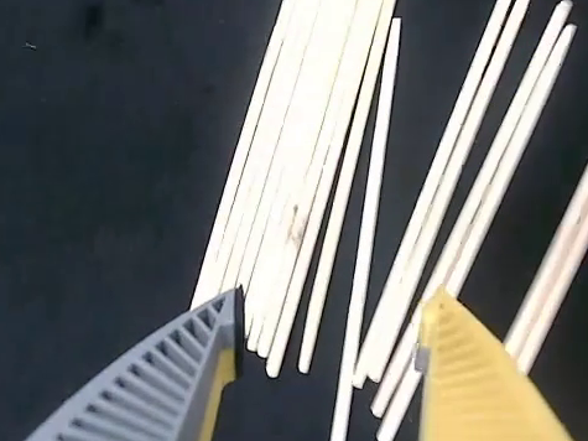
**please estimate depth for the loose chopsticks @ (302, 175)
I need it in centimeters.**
24.8 centimeters.

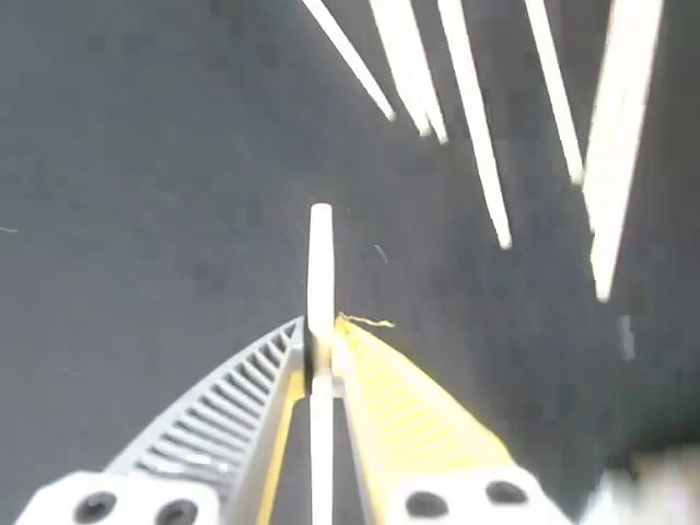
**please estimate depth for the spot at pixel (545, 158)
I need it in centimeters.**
20.9 centimeters.

